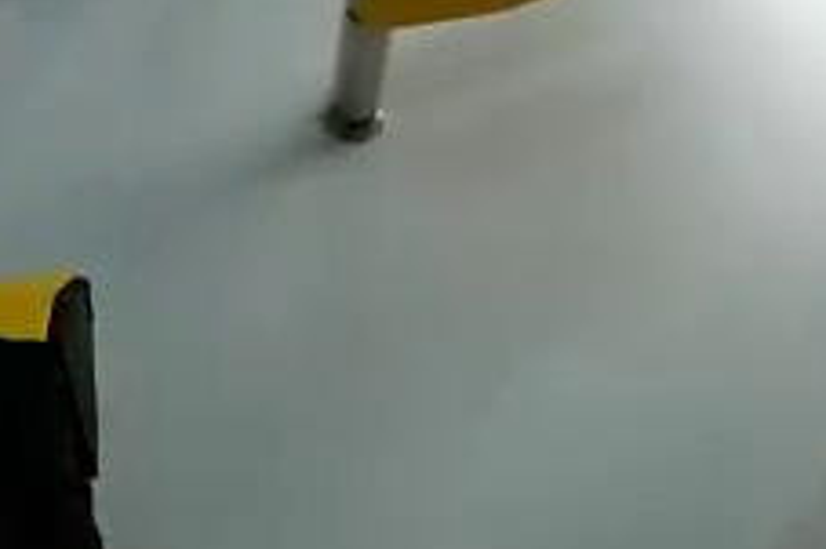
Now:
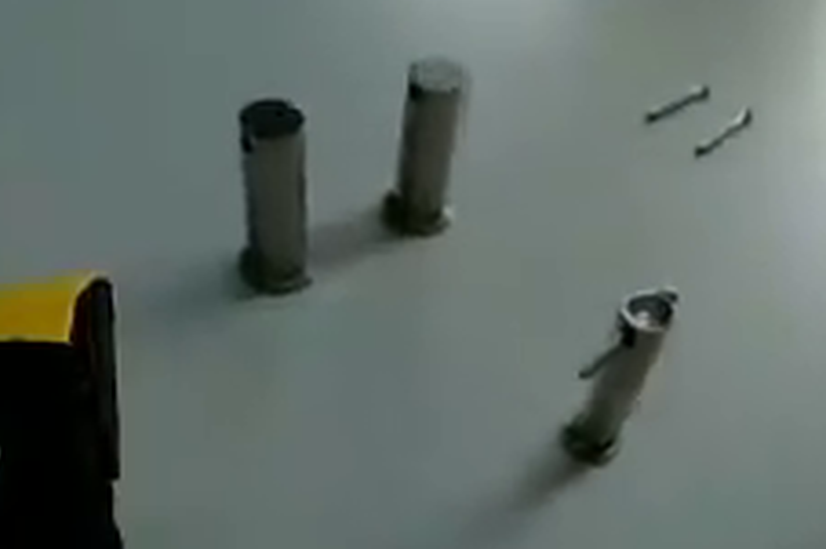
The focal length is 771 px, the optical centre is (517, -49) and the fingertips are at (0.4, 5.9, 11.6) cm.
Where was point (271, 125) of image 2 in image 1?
out of view
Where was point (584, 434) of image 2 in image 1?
[340, 110]
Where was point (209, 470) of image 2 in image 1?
out of view
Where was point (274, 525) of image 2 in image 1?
[25, 170]
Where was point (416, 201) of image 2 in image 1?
out of view
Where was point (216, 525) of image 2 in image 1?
out of view
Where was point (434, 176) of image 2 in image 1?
out of view
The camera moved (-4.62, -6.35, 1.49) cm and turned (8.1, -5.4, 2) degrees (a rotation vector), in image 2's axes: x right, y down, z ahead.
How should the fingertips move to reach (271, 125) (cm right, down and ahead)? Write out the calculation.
In image 1: out of view, so can't triangulate
Depth: about 20.7 cm
Right of the camera: about -7.0 cm
Down from the camera: about 4.9 cm
Offset = (right, down, depth) - fingertips = (-7.0, 4.9, 20.7) - (0.4, 5.9, 11.6) = (-7.4, -1.0, 9.1) cm
Between the fingers? no
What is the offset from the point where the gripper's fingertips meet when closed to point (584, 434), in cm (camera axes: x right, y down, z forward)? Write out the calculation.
In image 1: (340, 110)
Lens distortion: too large to triangulate
Depth: about 18.6 cm
Right of the camera: about 1.9 cm
Down from the camera: about 13.6 cm
Offset = (right, down, depth) - fingertips = (1.9, 13.6, 18.6) - (0.4, 5.9, 11.6) = (1.5, 7.7, 7.0) cm
Between the fingers? no
